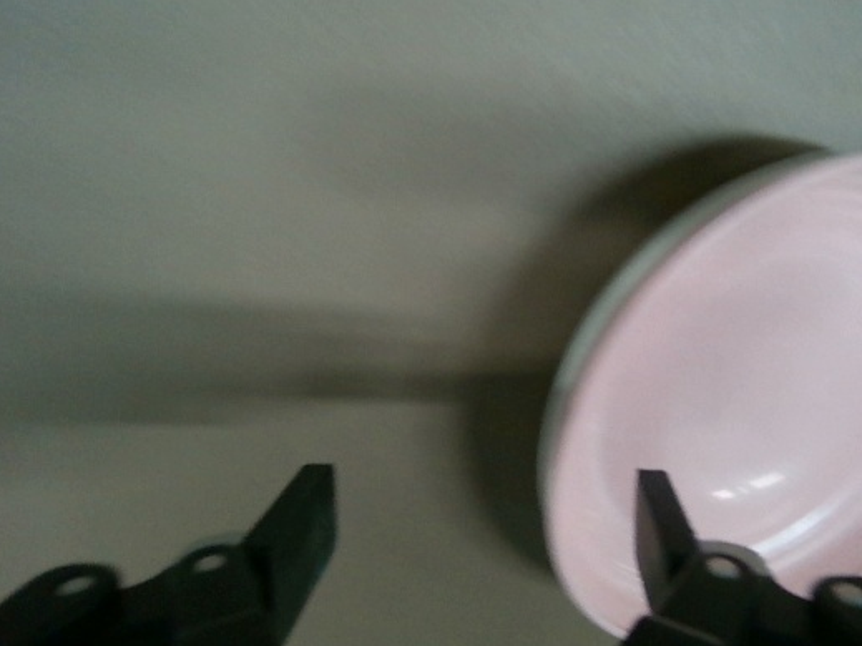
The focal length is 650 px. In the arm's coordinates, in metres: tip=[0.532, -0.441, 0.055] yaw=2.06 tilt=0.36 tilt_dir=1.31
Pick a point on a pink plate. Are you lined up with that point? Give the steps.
Pink plate: at (803, 362)
Where the gripper would land: (449, 407)
Error right in the image ≈ 0.124 m
Error up in the image ≈ 0.004 m
Image right, in the arm's axes = (cos(yaw), sin(yaw)) = (cos(2.06), sin(2.06)) = (-0.470, 0.883)
Image up, in the arm's axes = (-sin(yaw), cos(yaw)) = (-0.883, -0.470)
Move = error right × image right + error up × image up = 0.124 × (-0.470, 0.883) + 0.004 × (-0.883, -0.470) = (-0.062, 0.108) m
Goal = tip + move = (0.532, -0.441) + (-0.062, 0.108) = (0.470, -0.333) m
Length of the move = √((-0.062)² + 0.108²) = 0.125 m
Lined up (within 0.02 m)? 0.125 ≥ 0.02, so no
